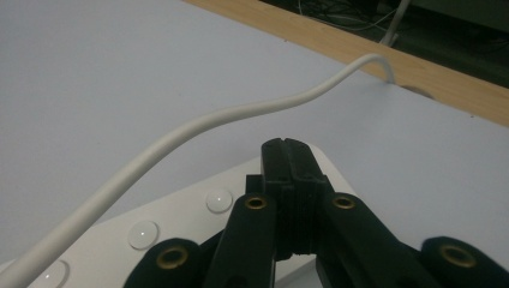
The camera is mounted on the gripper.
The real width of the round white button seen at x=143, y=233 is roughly 1.5cm.
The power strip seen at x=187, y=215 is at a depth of 14.2cm.
